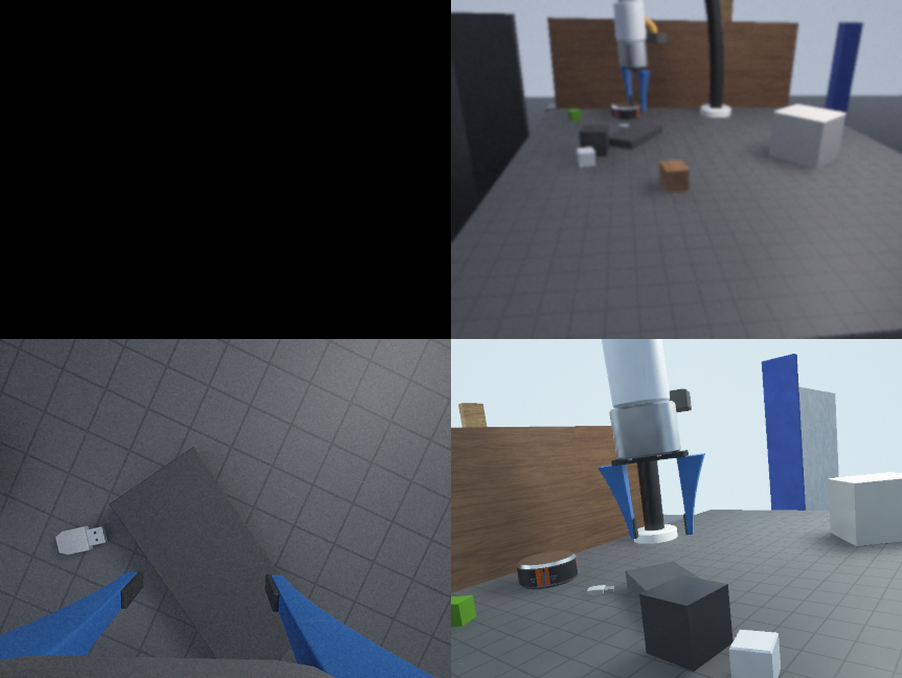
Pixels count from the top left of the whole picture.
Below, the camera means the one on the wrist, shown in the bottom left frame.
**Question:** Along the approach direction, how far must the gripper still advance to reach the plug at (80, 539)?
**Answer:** about 6.4 centimetres

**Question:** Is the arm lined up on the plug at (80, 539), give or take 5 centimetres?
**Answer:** no

